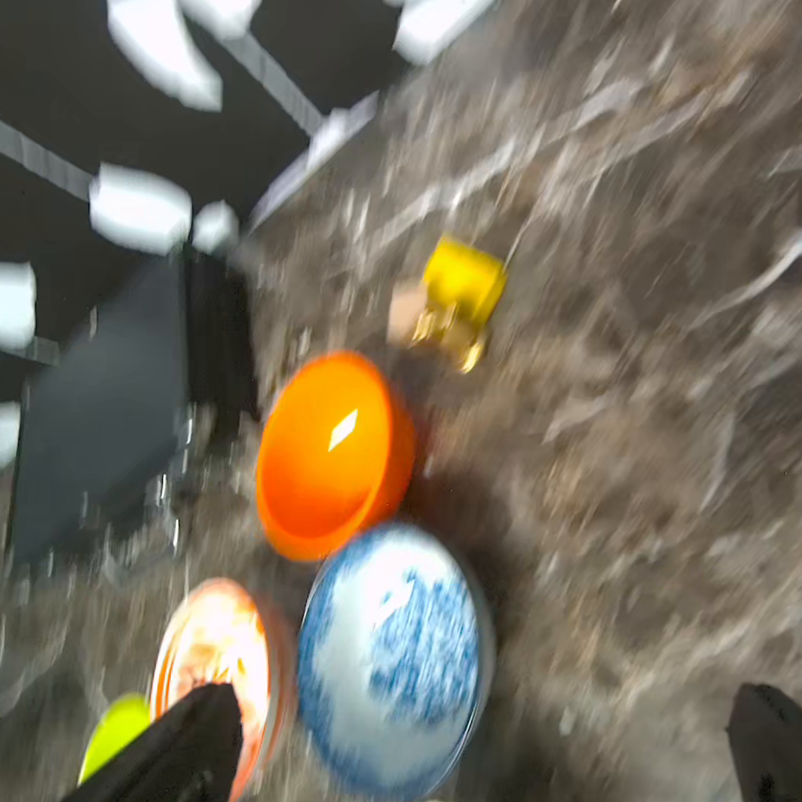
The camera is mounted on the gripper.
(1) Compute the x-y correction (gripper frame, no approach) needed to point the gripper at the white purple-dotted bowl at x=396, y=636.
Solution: Move the gripper 0.049 meters left and 0.153 meters down.
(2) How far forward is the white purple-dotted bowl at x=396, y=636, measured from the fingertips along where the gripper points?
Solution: About 0.149 meters along the axis.
